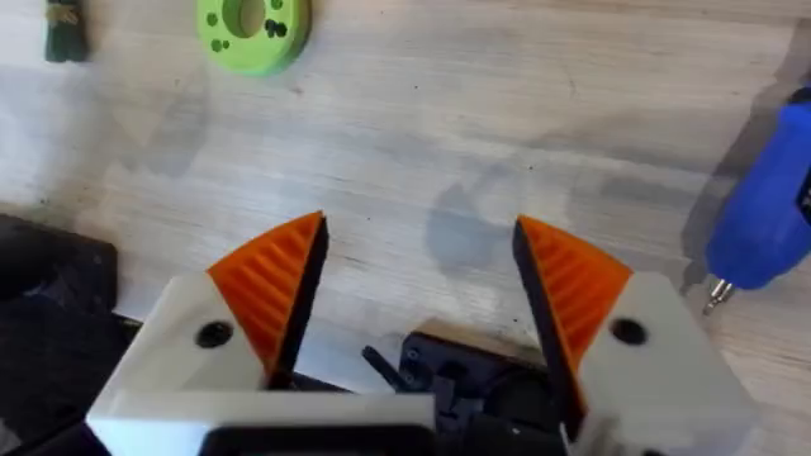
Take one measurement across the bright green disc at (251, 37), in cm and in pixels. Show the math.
Real size ≈ 8.5 cm
Edges: (199, 37), (306, 37)
Apparent size = 306 − 199 = 107 px
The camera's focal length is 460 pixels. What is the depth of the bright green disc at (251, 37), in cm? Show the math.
Depth = focal length × real size ÷ apparent size = 460 × 8.5 ÷ 107 = 36.5 cm
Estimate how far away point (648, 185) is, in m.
0.300
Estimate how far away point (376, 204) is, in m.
0.358
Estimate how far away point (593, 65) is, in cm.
29.7
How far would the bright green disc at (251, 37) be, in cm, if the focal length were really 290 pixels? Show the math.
Depth = focal length × real size ÷ apparent size = 290 × 8.5 ÷ 107 = 23.0 cm
